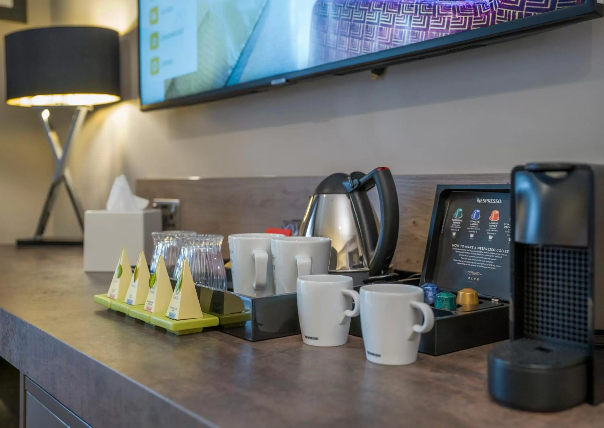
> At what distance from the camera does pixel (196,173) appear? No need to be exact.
Estimated at 7 feet.
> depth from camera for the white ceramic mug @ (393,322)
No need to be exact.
About 4 feet.
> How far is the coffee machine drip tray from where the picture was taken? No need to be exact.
It's 3 feet away.
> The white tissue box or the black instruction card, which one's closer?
Going with the black instruction card.
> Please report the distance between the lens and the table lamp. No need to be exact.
7 feet or so.
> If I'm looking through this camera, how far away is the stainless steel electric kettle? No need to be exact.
Looks like 5 feet.
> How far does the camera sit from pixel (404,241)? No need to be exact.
Estimated at 5 feet.
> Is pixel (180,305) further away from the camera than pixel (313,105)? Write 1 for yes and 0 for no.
0
